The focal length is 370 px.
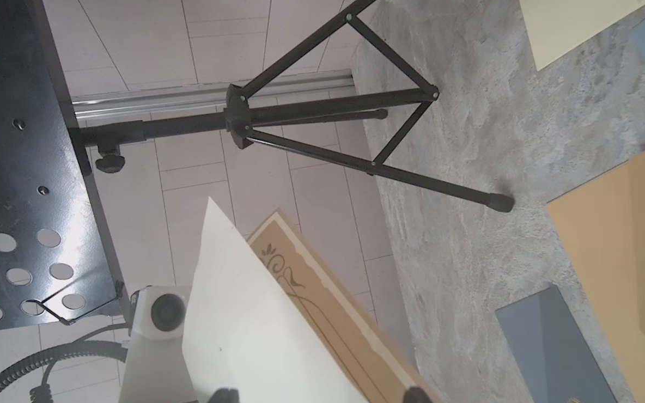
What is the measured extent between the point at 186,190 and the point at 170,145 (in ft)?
0.31

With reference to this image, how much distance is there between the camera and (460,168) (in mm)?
501

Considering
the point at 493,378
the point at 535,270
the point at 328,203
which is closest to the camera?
the point at 535,270

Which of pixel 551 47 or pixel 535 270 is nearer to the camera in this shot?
pixel 551 47

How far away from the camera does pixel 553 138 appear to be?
1.163 ft

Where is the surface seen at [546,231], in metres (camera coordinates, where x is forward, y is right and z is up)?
(0.383, 0.231, -0.029)

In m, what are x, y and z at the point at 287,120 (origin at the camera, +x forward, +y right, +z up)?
(0.452, -0.044, 0.093)

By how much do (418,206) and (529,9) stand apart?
1.085 feet

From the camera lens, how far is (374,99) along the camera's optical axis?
476 mm

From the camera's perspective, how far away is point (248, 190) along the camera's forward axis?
30.51 inches

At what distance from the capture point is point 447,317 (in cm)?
59.7

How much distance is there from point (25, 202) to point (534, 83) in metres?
0.53

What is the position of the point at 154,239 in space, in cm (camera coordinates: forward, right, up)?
(72.1, -33.3, -7.1)

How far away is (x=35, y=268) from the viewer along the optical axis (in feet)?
1.33

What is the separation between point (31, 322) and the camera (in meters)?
0.44

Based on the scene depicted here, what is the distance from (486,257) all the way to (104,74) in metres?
0.68

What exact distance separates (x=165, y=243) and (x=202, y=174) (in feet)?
0.48

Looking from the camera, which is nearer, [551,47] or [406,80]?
[551,47]

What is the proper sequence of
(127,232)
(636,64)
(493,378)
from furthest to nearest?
(127,232)
(493,378)
(636,64)

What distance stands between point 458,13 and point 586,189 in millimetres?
247

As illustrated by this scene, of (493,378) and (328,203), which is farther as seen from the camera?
(328,203)

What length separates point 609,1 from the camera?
0.28 meters

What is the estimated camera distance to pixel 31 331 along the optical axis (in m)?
0.66
